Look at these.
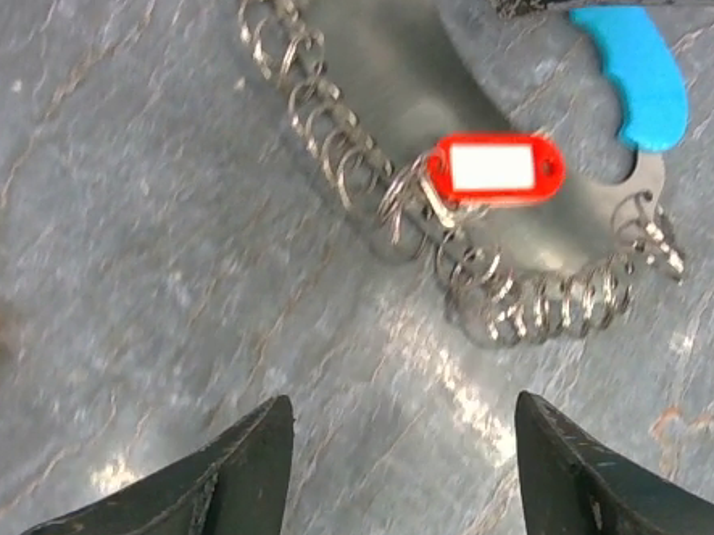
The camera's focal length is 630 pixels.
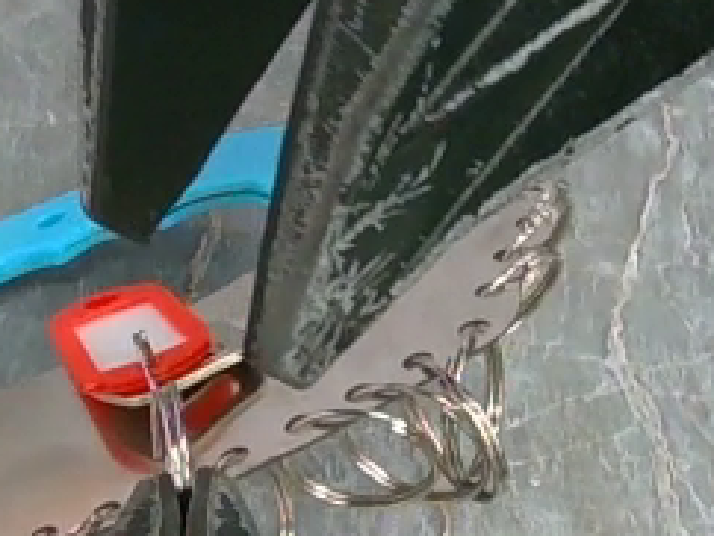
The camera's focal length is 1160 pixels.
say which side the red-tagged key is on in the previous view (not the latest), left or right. right
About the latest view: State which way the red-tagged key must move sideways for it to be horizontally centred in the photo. right
